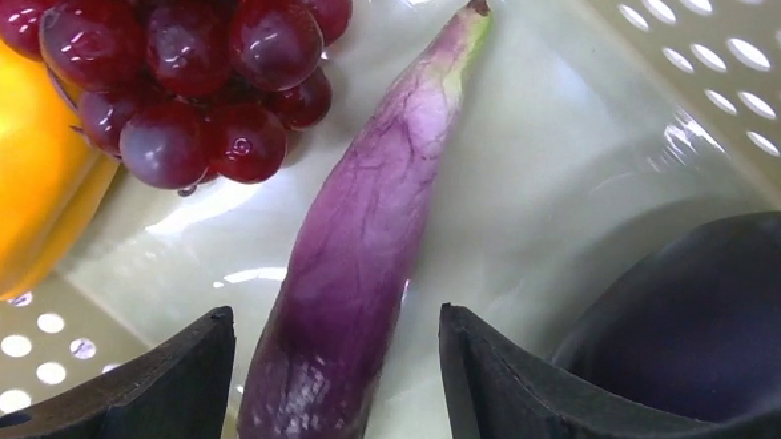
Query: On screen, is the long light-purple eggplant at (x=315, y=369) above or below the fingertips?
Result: Below.
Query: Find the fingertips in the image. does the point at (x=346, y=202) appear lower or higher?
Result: Higher.
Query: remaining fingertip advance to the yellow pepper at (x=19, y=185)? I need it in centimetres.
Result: Around 1.5 centimetres.
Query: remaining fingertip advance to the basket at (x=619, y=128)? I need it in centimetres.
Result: Around 4.1 centimetres.
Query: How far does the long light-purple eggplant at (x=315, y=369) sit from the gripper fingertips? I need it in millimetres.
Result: Around 17 millimetres.
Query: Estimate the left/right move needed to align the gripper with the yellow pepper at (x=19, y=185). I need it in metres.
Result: 0.079 metres left.
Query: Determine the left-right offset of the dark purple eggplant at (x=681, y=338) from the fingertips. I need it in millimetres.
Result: 76 millimetres right.
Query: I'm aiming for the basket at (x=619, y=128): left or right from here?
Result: Right.
